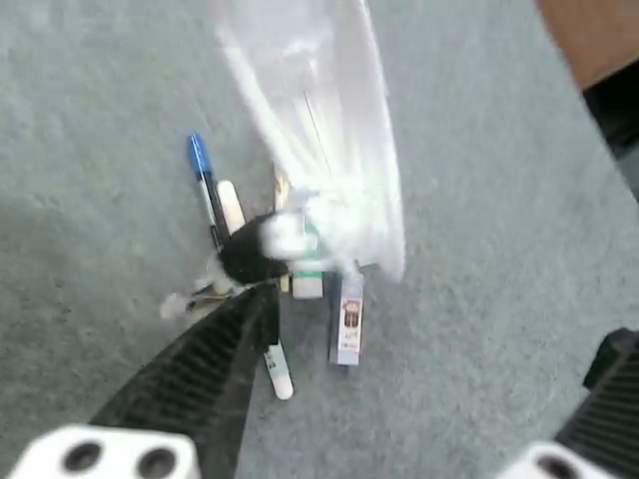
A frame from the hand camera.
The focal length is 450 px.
[request] In this picture, how far from the camera is the point at (451, 117) in inches? Use a full sentence.
[reply] The depth at the point at (451, 117) is 14.8 inches.
[request] Estimate, in the real 3D scene, the distance from the point at (496, 181) to the point at (154, 329). Measure in inches. Use a full sentence.
[reply] The Euclidean distance from the point at (496, 181) to the point at (154, 329) measures 11.3 inches.
[request] What depth would a depth sensor at the camera report for the point at (577, 163) in inches? Use a full sentence.
[reply] The depth of the point at (577, 163) is 16.3 inches.
[request] Which is farther out, the point at (41, 253) or the point at (483, 354)? Use a full sentence.
[reply] Depth comparison of the point at (41, 253) and the point at (483, 354): the farther is the point at (483, 354).
[request] The point at (154, 329) closer than 8 inches to the lens?
[reply] no
[request] What's the distance between the point at (577, 163) and the point at (451, 117) in inches? Use a full sentence.
[reply] The direct distance between the point at (577, 163) and the point at (451, 117) works out to 5.4 inches.
[request] How far away does the point at (488, 157) sit from the point where this was shot in inches? Use a full sentence.
[reply] The photo places the point at (488, 157) at a depth of 15.0 inches.
